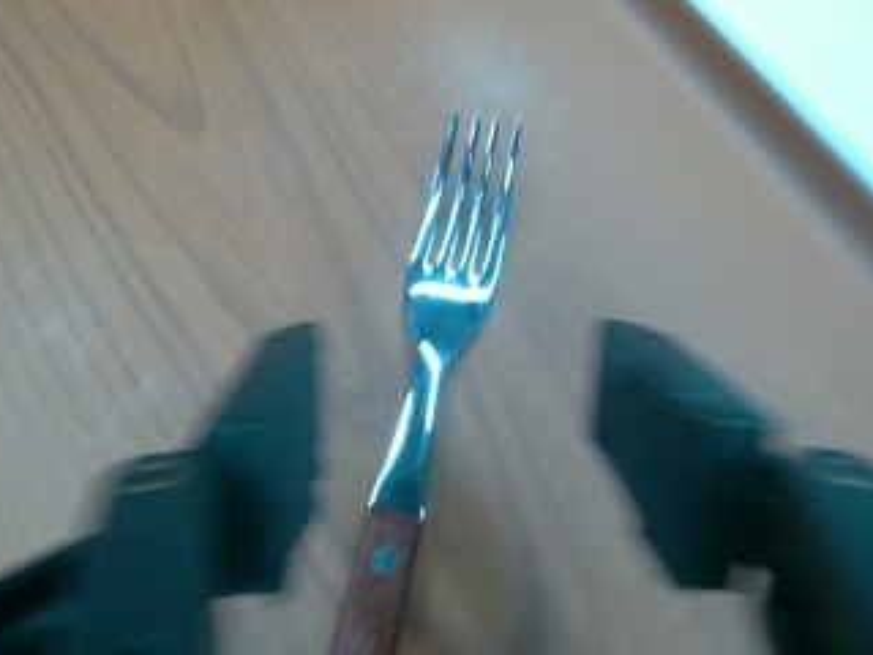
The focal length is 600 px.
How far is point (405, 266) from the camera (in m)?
0.168
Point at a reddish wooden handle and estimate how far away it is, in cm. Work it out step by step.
Pixel: (372, 612)
Edge pixels: (349, 578), (407, 594)
Size in pixels = √((407 − 349)² + (594 − 578)²) = 60 px
Actual size ≈ 1.4 cm
Depth = focal length × actual size ÷ size in pixels = 600 × 1.4 ÷ 60 = 14.0 cm
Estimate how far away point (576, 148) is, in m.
0.180
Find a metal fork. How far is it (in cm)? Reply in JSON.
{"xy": [456, 260], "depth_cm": 16.8}
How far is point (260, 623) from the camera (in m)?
0.139
